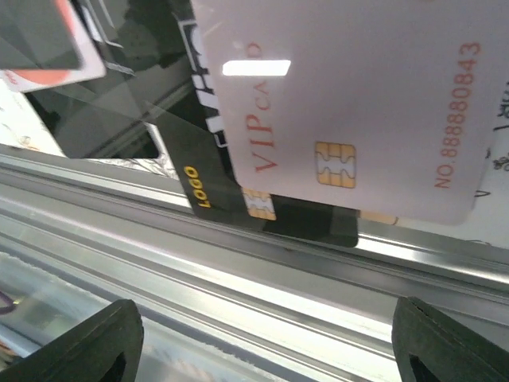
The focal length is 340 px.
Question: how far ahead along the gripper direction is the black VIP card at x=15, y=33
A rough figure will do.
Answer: 3 cm

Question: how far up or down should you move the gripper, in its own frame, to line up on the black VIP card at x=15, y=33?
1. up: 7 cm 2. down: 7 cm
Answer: 1.

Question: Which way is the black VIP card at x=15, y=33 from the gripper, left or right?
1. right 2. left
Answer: 2.

